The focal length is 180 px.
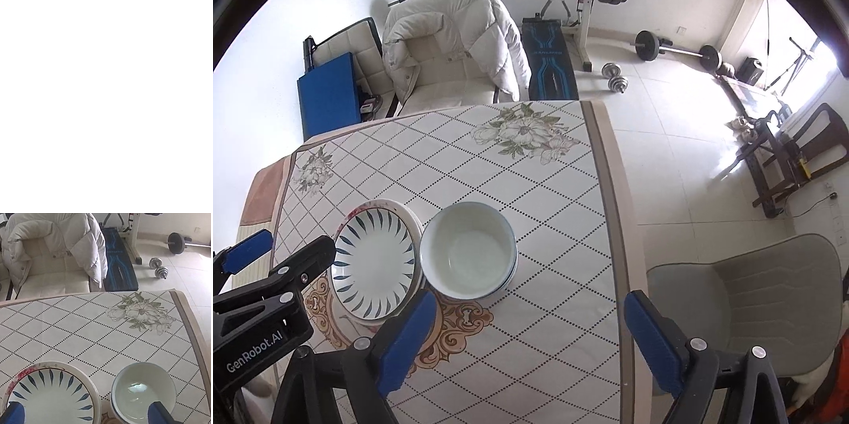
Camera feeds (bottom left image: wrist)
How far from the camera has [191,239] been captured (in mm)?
2206

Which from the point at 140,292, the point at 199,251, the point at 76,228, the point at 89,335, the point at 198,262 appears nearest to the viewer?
the point at 89,335

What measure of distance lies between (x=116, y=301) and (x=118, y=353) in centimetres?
16.5

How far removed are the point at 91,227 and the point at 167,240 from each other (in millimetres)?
1817

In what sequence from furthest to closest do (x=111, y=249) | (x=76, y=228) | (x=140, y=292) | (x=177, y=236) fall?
(x=177, y=236) > (x=111, y=249) > (x=76, y=228) > (x=140, y=292)

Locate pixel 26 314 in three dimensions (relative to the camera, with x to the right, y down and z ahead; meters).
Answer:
(-0.223, -0.018, 0.474)

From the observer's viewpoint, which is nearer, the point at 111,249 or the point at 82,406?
the point at 82,406

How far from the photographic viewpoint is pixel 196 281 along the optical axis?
1.788 m

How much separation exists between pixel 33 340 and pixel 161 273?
1.518 m

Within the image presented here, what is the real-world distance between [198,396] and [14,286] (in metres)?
1.112

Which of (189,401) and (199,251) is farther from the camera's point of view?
(199,251)

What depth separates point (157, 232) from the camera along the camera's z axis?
2.160 metres

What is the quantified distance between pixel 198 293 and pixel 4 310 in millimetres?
1754

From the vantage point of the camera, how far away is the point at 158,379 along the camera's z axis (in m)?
0.306

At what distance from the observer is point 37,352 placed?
407mm

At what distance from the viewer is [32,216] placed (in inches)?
29.95

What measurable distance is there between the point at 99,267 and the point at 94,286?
6.18 inches

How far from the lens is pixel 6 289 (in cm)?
97.0

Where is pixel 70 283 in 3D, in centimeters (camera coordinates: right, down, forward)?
(-19.7, -20.7, 99.4)

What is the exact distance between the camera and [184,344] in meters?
0.447

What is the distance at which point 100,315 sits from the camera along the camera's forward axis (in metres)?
0.482

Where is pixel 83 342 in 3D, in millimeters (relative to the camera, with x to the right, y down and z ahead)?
(-54, 58, 431)

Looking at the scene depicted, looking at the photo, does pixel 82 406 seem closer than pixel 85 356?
Yes
